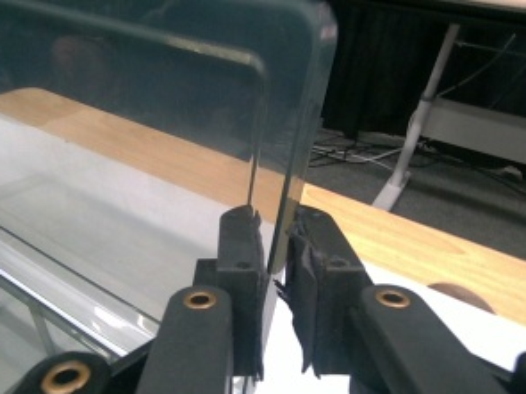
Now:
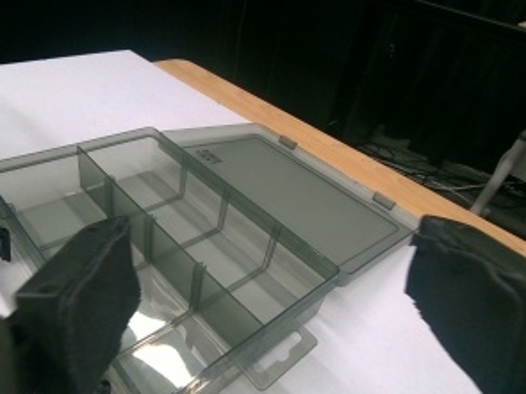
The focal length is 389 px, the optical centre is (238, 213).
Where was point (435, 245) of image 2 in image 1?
on the gripper
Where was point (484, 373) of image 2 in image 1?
on the gripper
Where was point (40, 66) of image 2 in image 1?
out of view
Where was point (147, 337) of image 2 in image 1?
out of view
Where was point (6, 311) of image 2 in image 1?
out of view
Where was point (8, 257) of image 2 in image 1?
out of view
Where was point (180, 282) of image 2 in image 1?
out of view
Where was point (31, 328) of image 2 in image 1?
on the gripper
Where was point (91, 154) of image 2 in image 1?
out of view
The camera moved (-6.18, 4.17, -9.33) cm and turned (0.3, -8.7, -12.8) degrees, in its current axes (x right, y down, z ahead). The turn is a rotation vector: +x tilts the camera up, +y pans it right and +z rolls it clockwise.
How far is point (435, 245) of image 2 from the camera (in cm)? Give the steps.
Match in image 1: it moves with the camera, so can't triangulate
Depth ≈ 8.3 cm
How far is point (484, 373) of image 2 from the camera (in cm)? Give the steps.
Match in image 1: it moves with the camera, so can't triangulate
Depth ≈ 7.0 cm
